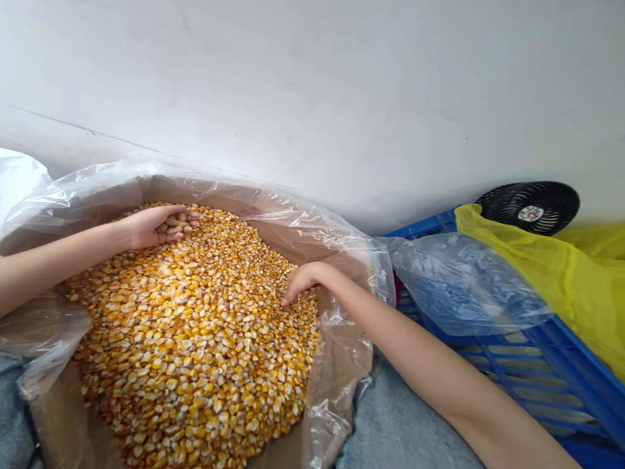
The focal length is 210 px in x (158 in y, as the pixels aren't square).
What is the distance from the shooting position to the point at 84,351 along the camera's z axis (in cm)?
15.9

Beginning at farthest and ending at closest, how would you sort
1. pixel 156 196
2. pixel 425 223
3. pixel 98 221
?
pixel 425 223 → pixel 156 196 → pixel 98 221

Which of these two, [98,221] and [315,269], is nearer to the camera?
[98,221]

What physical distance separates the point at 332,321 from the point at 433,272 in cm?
21.8

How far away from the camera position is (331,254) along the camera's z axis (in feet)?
1.590

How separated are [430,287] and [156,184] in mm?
500

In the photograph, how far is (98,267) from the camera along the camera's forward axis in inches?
7.77

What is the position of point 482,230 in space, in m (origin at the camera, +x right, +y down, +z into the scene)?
(0.249, -0.008, 0.421)

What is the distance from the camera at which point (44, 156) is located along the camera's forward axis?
223 millimetres

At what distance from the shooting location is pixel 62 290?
6.50 inches

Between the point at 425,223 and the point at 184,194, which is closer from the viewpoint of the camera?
the point at 184,194

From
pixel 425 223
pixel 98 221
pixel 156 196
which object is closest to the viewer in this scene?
pixel 98 221

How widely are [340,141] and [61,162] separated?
0.565 meters

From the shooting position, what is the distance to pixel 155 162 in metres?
0.276

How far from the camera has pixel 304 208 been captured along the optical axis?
0.398 m

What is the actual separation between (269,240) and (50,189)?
0.384 meters

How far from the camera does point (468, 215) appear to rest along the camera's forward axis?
41.9 cm

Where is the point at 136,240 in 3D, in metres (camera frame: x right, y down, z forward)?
(-0.204, 0.011, 0.194)

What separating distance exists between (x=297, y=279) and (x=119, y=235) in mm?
264

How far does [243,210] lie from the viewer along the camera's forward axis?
401 mm

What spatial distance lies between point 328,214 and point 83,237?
0.375 metres

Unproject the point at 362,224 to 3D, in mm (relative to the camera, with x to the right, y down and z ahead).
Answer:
(113, -32, 571)
